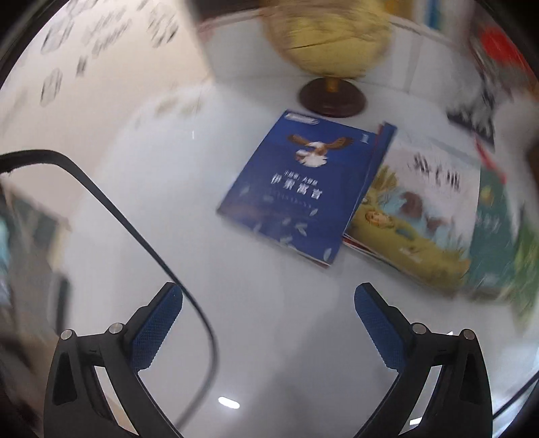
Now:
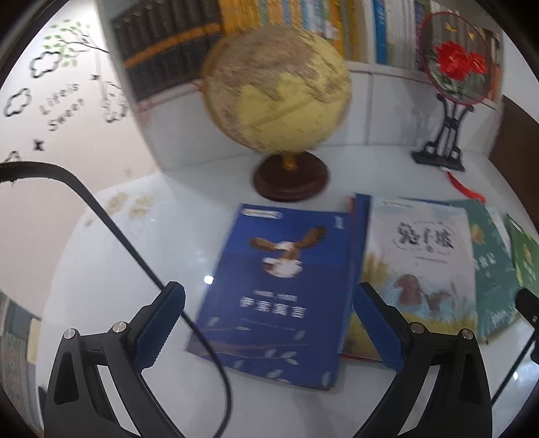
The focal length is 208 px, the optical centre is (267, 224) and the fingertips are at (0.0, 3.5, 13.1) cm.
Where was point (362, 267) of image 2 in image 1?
[376, 173]
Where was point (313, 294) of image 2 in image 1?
[332, 183]
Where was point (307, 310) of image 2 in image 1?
[323, 193]
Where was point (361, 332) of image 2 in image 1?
[364, 221]
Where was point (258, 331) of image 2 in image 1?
[280, 202]
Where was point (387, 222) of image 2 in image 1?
[406, 149]
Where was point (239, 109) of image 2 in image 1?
[291, 34]
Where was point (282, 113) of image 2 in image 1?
[327, 42]
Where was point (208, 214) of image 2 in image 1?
[255, 116]
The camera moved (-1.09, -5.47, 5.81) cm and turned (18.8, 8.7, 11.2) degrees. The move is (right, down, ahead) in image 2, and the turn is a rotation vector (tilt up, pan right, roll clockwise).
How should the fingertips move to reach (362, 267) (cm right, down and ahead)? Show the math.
Same point in image 1: (376, 173)
Lens distortion: too large to triangulate
Estimated depth ≈ 21.7 cm
Right of the camera ≈ 10.9 cm
Down from the camera ≈ 4.8 cm
From the fingertips = (right, down, depth) - fingertips = (10.9, 4.8, 21.7) - (0.0, 3.5, 13.1) = (10.9, 1.3, 8.6) cm
Would closing now pinch that exact spot? no
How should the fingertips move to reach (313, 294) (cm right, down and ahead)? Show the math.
Same point in image 1: (332, 183)
Lens distortion: too large to triangulate
Estimated depth ≈ 21.7 cm
Right of the camera ≈ 5.2 cm
Down from the camera ≈ 7.7 cm
From the fingertips = (right, down, depth) - fingertips = (5.2, 7.7, 21.7) - (0.0, 3.5, 13.1) = (5.2, 4.2, 8.6) cm
Would closing now pinch that exact spot? no
